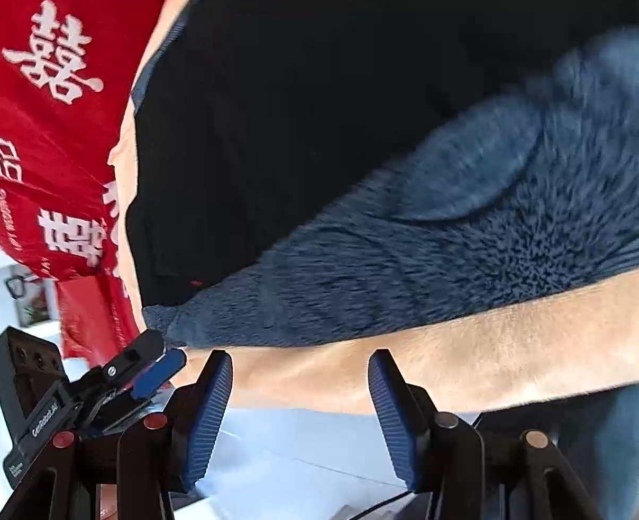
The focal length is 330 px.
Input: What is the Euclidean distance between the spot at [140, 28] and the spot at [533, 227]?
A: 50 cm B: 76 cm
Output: A
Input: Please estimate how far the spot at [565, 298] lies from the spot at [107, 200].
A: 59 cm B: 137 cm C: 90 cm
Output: C
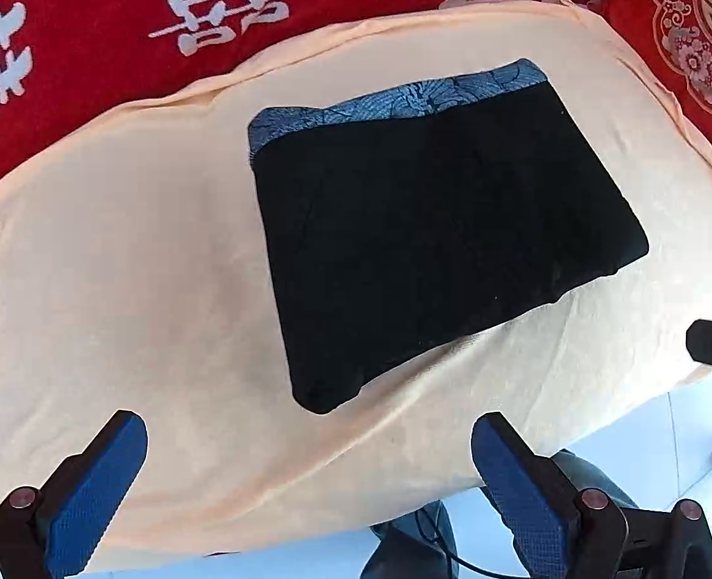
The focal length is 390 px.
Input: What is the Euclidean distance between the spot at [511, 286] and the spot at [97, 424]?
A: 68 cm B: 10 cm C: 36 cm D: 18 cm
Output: C
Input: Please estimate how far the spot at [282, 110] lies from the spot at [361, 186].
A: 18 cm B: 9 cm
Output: B
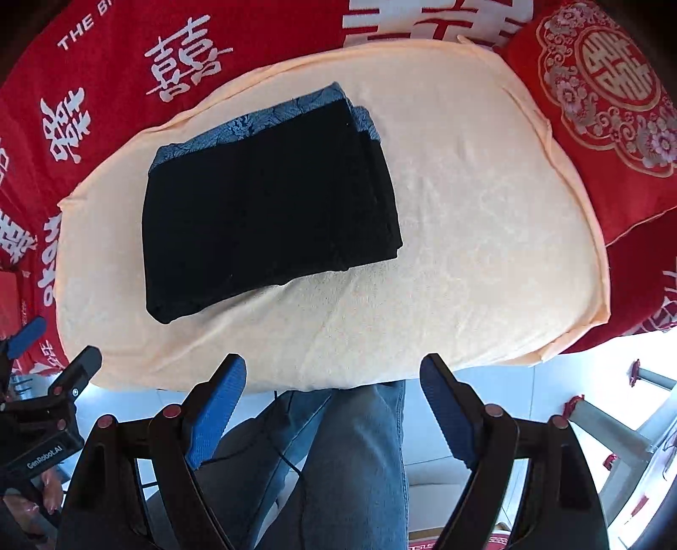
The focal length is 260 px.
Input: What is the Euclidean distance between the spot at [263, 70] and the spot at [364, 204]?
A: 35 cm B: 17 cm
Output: A
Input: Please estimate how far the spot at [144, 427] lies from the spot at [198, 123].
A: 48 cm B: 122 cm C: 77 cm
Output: A
